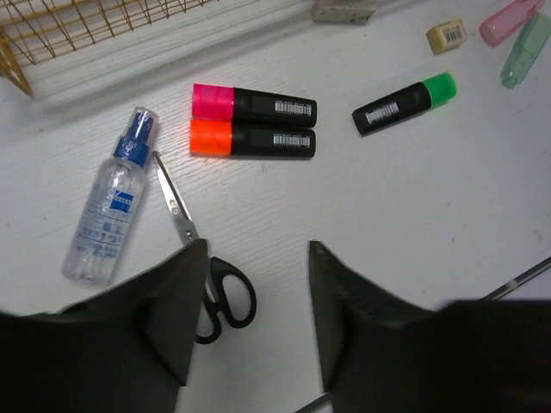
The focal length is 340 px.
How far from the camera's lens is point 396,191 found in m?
0.32

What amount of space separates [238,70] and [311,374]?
0.27 metres

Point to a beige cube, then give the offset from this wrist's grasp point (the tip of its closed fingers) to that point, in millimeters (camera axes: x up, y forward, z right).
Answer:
(446, 35), offset (184, 171, 175)

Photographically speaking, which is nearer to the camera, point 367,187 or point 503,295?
point 367,187

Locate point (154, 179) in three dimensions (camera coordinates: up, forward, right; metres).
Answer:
(0.024, 0.270, -0.091)

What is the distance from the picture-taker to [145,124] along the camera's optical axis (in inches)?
9.77

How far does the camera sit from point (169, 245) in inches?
10.65

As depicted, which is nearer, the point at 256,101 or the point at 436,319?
the point at 436,319

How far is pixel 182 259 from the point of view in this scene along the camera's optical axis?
116 mm

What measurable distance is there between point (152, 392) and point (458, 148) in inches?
13.78

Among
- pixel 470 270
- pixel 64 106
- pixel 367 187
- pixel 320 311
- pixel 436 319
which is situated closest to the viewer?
pixel 436 319

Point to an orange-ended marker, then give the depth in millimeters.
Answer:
(252, 139), 272 millimeters

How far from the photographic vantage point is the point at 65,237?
0.25 m

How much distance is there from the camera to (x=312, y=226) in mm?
298

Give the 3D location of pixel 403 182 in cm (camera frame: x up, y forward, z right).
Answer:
(2.6, 31.9, 12.7)

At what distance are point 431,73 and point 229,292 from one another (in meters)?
0.28

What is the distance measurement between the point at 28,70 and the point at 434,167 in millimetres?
356

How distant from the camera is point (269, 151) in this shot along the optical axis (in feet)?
0.92

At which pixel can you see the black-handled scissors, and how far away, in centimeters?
(225, 292), 27.9 centimeters

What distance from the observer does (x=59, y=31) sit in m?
0.26

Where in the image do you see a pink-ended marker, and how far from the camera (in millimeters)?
(253, 103), 273 millimeters

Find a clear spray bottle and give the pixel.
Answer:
(108, 215)

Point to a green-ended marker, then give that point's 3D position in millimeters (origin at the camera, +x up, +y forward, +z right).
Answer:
(403, 105), at (95, 306, 122)
